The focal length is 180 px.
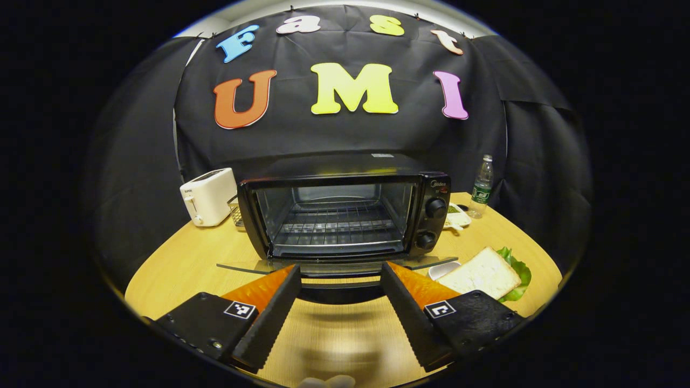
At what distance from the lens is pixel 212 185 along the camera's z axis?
0.393m

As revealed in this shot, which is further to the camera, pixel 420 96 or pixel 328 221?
pixel 420 96

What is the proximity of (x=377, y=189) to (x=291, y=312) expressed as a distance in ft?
1.259

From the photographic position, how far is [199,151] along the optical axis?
1.741 ft

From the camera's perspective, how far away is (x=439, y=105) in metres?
0.534

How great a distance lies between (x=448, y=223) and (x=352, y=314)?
0.335 metres

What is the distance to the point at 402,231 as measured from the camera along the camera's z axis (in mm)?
287

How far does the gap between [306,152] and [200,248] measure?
1.602 feet

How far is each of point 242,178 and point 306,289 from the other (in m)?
0.601

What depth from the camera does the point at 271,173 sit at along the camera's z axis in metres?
0.253

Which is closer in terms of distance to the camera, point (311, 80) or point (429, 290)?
point (429, 290)

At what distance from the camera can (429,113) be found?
1.798ft

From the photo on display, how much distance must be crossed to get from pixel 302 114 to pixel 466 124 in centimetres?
70.3

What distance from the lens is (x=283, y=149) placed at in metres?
0.566

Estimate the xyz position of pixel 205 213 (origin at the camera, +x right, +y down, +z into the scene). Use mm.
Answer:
(-397, 51, 376)

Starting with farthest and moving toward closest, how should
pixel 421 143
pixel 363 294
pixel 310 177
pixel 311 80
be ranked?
pixel 421 143 → pixel 311 80 → pixel 310 177 → pixel 363 294

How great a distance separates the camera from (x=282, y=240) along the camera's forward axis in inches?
11.87

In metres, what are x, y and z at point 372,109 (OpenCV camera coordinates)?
(0.109, -0.364, 0.542)

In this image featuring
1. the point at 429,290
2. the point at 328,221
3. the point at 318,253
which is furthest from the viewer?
the point at 328,221

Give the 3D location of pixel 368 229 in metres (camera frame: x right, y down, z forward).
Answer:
(0.053, 0.073, 0.340)

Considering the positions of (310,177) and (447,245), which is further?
(447,245)

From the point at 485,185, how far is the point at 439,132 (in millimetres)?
341

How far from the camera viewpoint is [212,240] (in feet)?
1.149
